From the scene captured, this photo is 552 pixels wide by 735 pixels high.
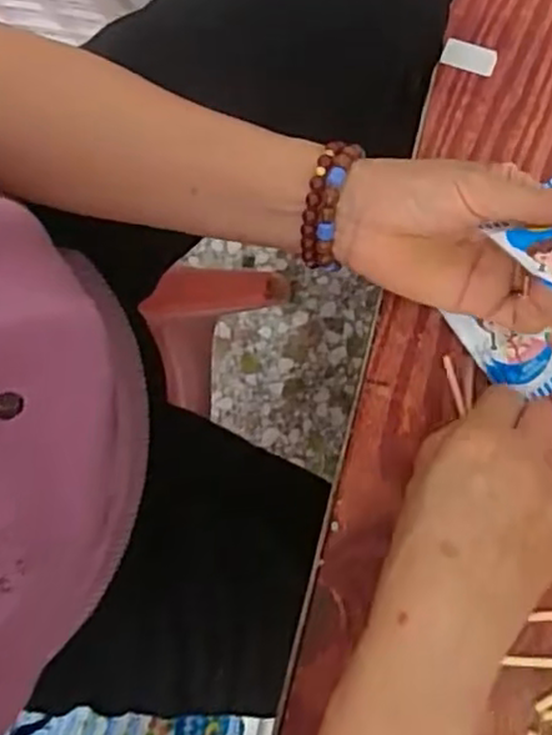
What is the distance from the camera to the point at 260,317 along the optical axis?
3.461 ft

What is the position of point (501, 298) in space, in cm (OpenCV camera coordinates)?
(11.3, -3.5, 35.9)

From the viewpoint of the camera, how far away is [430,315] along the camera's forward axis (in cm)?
41.2

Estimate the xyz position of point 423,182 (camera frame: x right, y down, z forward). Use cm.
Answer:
(6.9, -8.7, 32.9)

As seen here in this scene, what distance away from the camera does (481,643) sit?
1.022 feet

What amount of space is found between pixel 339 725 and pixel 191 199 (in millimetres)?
227

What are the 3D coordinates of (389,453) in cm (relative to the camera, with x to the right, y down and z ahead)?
(6.4, 4.2, 42.0)

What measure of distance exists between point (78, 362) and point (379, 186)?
155mm

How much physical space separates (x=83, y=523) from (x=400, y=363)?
0.17 m

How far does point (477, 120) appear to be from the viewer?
40.8 cm

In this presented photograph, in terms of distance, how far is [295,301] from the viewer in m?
1.05

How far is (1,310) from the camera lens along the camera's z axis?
1.018ft

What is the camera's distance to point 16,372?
320 mm

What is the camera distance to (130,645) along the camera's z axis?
1.836 ft

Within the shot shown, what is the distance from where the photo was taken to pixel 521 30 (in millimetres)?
397
